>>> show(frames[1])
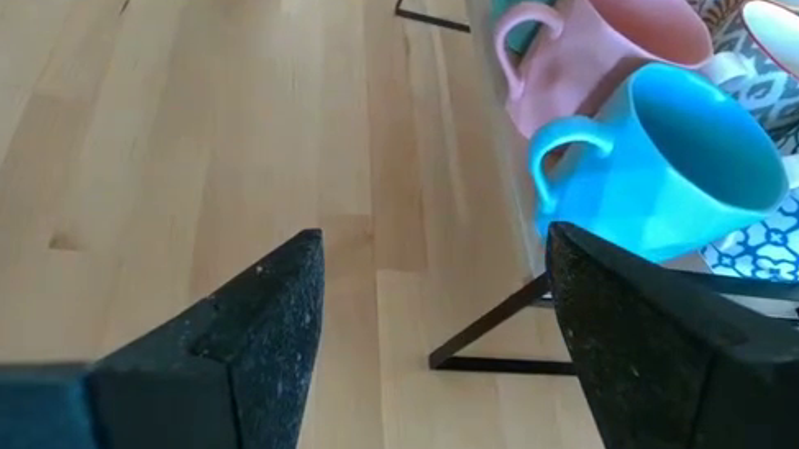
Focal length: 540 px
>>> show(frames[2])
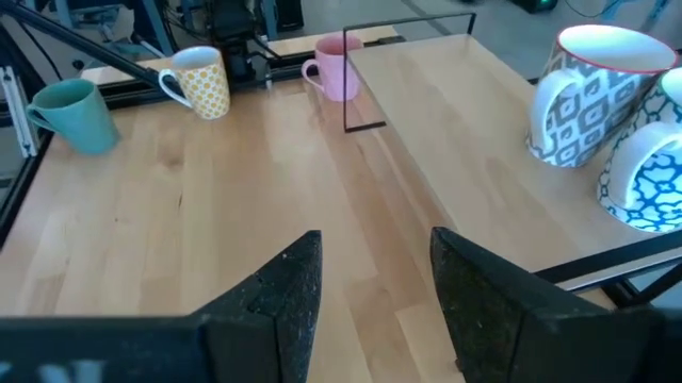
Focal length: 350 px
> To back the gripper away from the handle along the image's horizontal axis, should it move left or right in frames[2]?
left
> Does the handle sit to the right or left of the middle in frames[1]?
right
